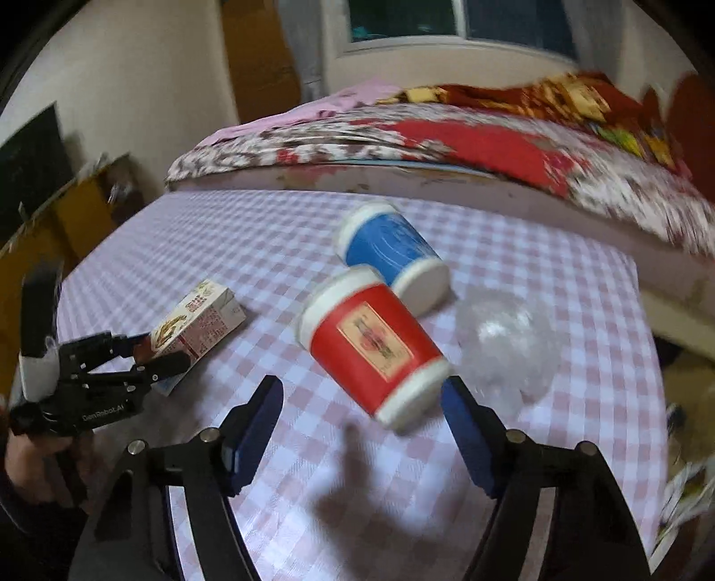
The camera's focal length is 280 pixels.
1. Point to a blue cup.
(x=393, y=249)
2. Find a red cup and give the pixel.
(x=374, y=343)
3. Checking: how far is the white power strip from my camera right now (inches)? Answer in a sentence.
I can't find the white power strip in this picture.
